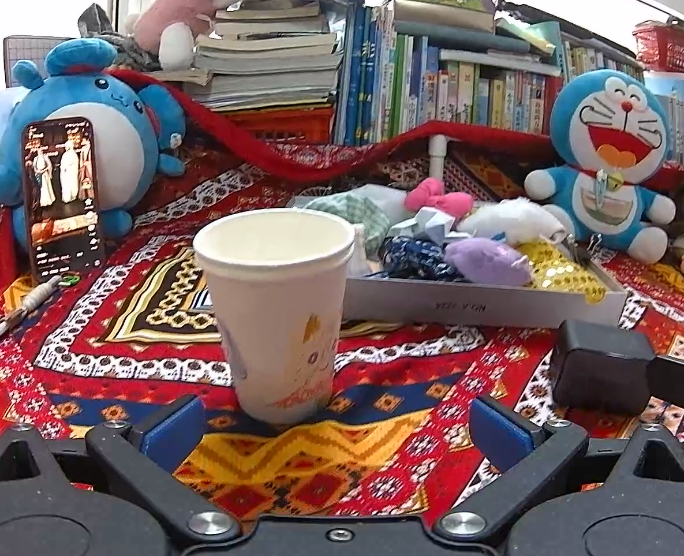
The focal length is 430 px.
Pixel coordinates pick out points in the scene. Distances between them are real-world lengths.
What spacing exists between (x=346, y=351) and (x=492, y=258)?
131 millimetres

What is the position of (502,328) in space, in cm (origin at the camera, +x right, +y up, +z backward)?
(12.1, -3.7, -30.7)

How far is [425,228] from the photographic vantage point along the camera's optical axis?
37.7 centimetres

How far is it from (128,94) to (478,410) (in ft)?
1.664

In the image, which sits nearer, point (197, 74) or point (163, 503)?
point (163, 503)

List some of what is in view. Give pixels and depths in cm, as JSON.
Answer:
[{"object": "shallow grey tray", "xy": [487, 309], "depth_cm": 30.0}, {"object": "white paper cup", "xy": [279, 306], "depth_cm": 17.9}]

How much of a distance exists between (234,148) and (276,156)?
0.056 meters

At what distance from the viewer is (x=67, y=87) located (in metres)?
0.372

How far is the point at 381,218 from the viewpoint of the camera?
0.398 meters

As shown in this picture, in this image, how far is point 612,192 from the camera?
18.03 inches

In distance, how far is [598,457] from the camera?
80 millimetres

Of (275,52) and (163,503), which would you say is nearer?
(163,503)

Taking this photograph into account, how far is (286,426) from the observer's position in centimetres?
21.3

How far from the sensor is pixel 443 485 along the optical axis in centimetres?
17.8

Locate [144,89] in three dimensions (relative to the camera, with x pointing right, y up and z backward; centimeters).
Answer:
(-25.1, 24.2, -47.1)

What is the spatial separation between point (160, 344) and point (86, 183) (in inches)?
8.64

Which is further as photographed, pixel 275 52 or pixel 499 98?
pixel 499 98

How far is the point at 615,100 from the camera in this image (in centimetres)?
41.6
